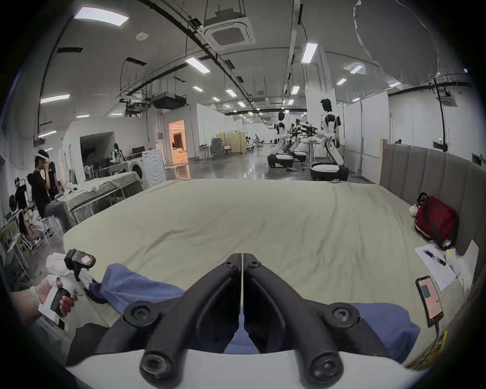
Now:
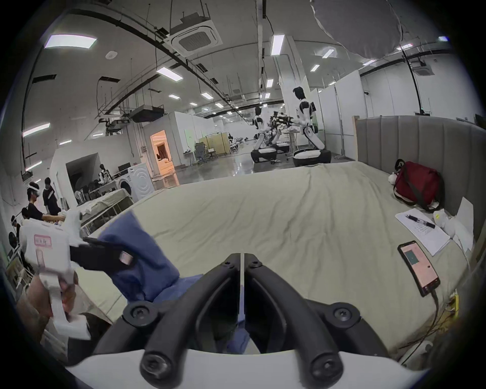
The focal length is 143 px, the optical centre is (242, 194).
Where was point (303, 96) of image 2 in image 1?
[330, 109]
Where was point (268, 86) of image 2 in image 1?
[293, 92]
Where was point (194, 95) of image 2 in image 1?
[218, 90]
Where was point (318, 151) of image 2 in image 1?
[337, 166]
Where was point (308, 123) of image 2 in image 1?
[332, 137]
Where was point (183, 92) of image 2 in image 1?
[208, 85]
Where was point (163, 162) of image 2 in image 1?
[177, 151]
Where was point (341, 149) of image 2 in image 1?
[358, 168]
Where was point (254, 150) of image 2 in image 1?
[271, 155]
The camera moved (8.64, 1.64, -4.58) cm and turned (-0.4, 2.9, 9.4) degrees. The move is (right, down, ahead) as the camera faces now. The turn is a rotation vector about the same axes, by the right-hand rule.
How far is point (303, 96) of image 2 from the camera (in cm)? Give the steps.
Same point in image 1: (330, 109)
Lens distortion: too large to triangulate
Depth by eye ≈ 200.5 cm
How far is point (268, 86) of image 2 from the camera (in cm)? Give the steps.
Same point in image 1: (293, 92)
Lens distortion: too large to triangulate
Depth by eye ≈ 575.1 cm
